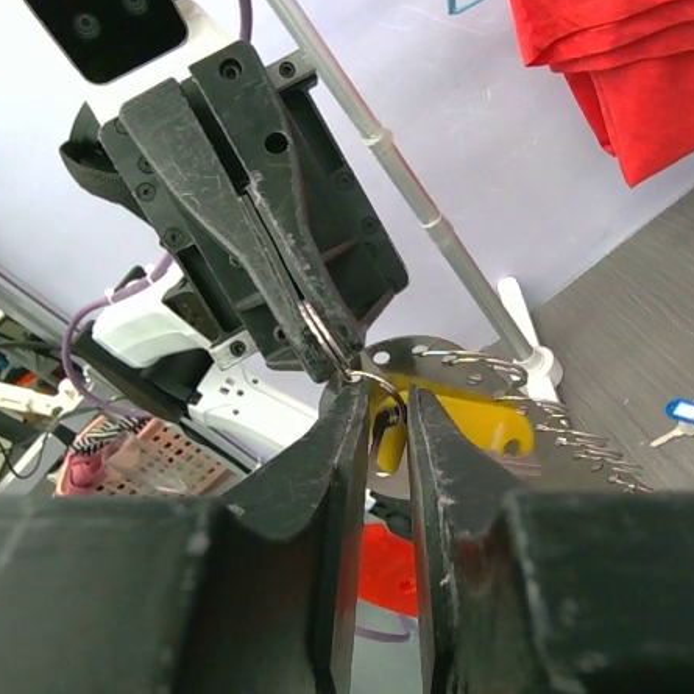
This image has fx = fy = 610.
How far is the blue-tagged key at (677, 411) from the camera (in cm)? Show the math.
Real size ≈ 3.7 cm
Endpoints: (674, 399), (685, 435)
Size in pixels = √((685 − 674)² + (435 − 399)²) = 38 px
Distance = focal length × real size / size in pixels = 610 × 3.7 / 38 = 59.4 cm
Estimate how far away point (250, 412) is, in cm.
55.7
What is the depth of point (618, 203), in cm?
84.6
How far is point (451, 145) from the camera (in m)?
0.76
